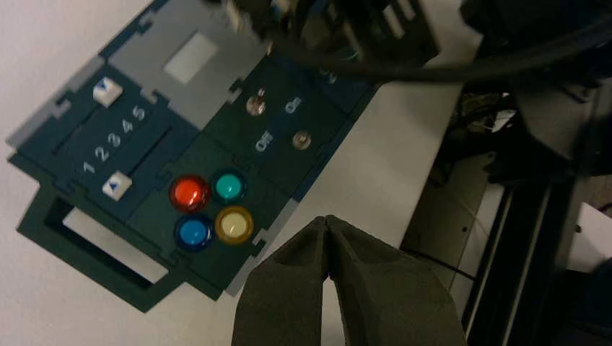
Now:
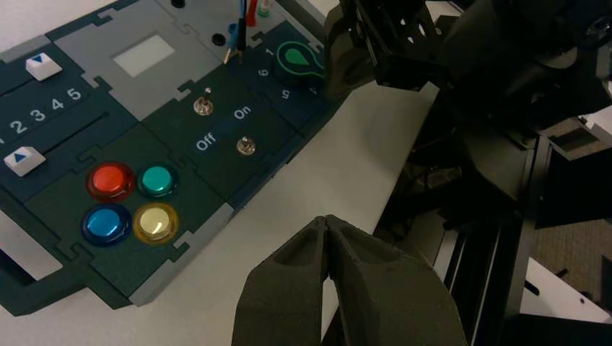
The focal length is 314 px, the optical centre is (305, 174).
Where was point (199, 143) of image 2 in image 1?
[258, 144]
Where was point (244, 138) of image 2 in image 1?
[298, 132]
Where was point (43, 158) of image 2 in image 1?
[131, 182]
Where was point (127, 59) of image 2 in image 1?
[176, 65]
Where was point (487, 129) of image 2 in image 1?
[543, 84]
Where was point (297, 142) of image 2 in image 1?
[349, 128]
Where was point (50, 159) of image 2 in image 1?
[135, 180]
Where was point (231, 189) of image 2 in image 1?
[293, 185]
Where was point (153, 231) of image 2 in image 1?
[233, 233]
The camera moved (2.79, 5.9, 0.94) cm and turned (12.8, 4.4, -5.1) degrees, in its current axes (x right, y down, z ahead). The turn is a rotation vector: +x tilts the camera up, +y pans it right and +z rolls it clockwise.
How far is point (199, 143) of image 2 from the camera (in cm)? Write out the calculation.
Same point in image 1: (258, 144)
Lens distortion: small
Corrected for the turn = (258, 144) rotated by (-12.8, -4.4, 5.1) degrees = (233, 209)
Parallax in y = 209 - 143 = 66 px
Pixels from centre = 209 - 174 = 35 px
Depth = (focal length * move down - pixels from centre * move ahead) / parallax = (314 * 5.9 - 35 * 0.94) / 66 = (1852.6 - 32.9) / 66 = 1819.7 / 66 = 27.6 cm
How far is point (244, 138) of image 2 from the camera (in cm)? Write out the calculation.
Same point in image 1: (298, 132)
Lens distortion: small
Corrected for the turn = (298, 132) rotated by (-12.8, -4.4, 5.1) degrees = (274, 201)
Parallax in y = 201 - 138 = 63 px
Pixels from centre = 201 - 174 = 27 px
Depth = (focal length * move down - pixels from centre * move ahead) / parallax = (314 * 5.9 - 27 * 0.94) / 63 = (1852.6 - 25.38) / 63 = 1827.22 / 63 = 29.0 cm
